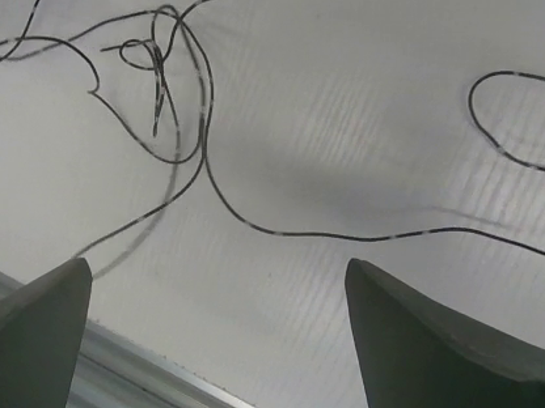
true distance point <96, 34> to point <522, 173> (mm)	222
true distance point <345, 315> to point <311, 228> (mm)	48
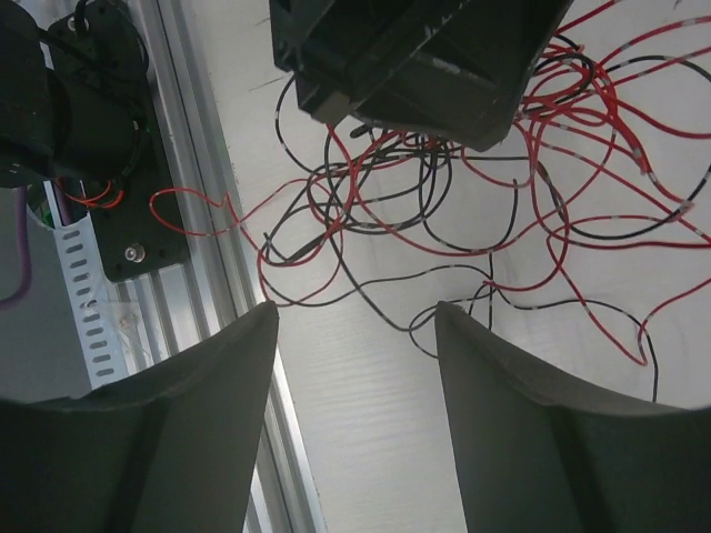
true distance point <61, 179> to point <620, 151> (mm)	387
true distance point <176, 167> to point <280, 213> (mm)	84
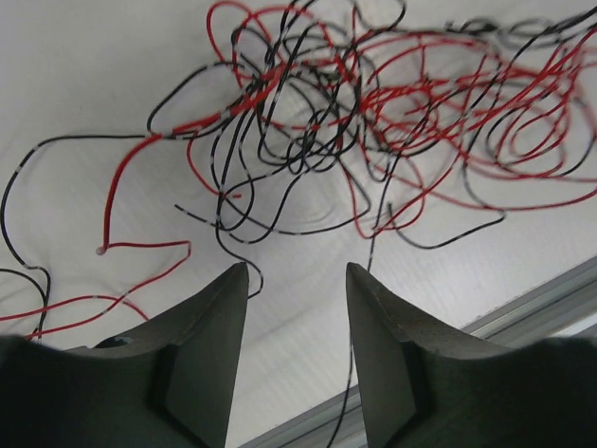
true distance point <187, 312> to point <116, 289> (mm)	125
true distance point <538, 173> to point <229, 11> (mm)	173
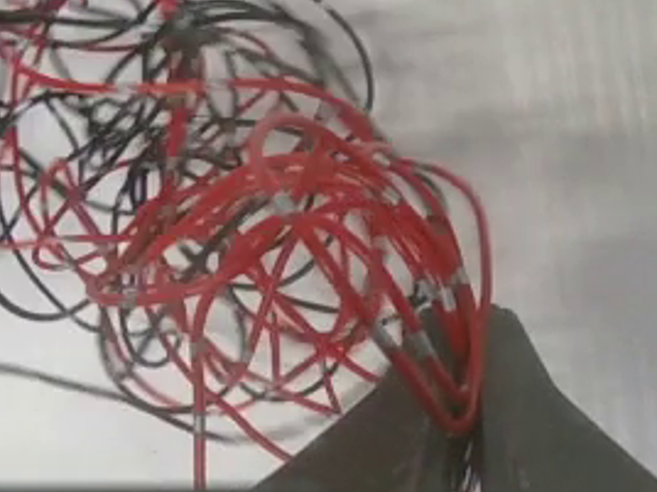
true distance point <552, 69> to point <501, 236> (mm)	37
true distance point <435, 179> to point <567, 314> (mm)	41
